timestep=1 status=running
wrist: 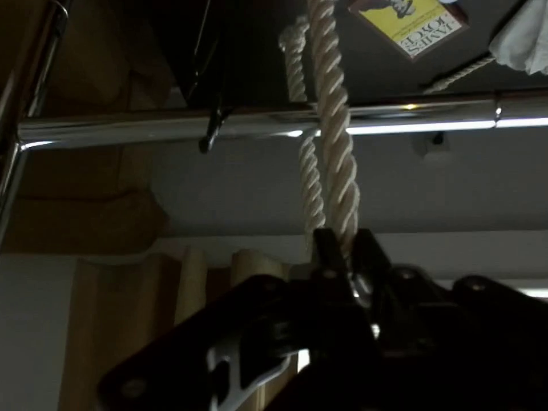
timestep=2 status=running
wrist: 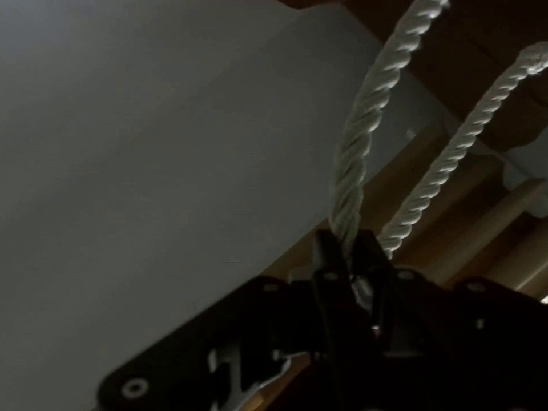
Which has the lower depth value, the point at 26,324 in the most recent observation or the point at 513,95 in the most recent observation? The point at 513,95 in the most recent observation
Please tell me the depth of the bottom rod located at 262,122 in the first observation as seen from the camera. 243 mm
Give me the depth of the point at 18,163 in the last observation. 1255 mm
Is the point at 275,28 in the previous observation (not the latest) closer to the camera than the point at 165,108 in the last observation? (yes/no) Yes
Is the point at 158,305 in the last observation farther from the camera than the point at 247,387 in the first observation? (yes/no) Yes
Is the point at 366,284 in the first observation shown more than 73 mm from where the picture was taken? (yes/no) Yes
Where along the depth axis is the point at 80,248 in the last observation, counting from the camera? 1319 mm
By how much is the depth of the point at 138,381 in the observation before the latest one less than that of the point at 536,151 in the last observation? 1157 mm
